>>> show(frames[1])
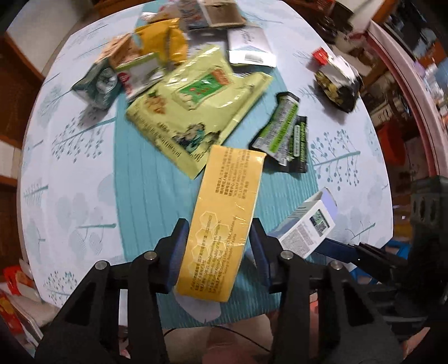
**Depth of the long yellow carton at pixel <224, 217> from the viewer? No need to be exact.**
The long yellow carton at pixel <224, 217> sits about 12 cm away.

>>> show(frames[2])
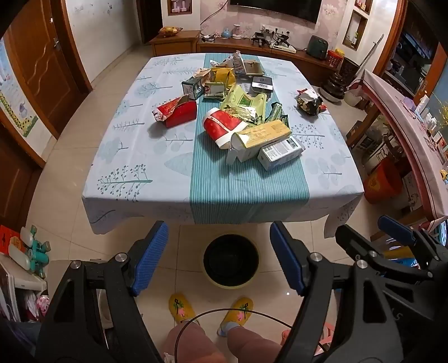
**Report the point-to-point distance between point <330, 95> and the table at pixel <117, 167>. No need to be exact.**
It's about 222 cm.

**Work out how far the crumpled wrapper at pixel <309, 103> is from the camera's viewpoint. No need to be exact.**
39 cm or so.

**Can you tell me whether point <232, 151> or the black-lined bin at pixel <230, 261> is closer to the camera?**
Point <232, 151>.

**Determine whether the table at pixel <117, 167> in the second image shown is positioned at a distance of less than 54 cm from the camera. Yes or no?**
yes

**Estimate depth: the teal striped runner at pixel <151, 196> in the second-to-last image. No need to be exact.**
Its depth is about 17 cm.

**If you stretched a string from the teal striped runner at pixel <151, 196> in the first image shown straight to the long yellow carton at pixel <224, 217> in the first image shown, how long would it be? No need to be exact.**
About 9 cm apart.

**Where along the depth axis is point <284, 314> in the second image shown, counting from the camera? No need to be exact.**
Depth: 66 cm.

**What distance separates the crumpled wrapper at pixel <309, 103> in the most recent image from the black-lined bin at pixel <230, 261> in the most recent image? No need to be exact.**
I get 75 cm.

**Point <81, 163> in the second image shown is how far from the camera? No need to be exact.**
About 106 cm.

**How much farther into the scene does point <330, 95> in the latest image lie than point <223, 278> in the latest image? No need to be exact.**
Estimated 91 cm.

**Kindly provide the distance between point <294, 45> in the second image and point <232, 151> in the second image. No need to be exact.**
roughly 237 cm

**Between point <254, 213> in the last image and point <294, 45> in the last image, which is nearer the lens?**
Point <254, 213> in the last image is nearer.

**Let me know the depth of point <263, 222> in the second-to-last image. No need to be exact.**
Point <263, 222> in the second-to-last image sits about 17 cm away.

